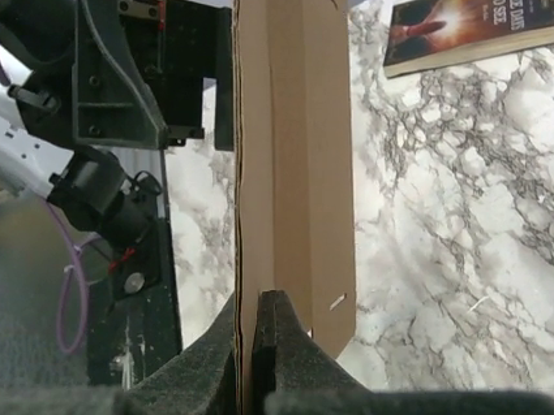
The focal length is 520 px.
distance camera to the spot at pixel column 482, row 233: 0.483 meters
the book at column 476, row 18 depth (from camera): 0.646 meters
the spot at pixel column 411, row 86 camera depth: 0.642 meters
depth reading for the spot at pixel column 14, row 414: 0.033 meters
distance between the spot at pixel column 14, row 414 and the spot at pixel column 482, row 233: 0.498 meters
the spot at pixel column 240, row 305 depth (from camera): 0.114 meters
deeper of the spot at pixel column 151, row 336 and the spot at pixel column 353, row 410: the spot at pixel column 151, row 336
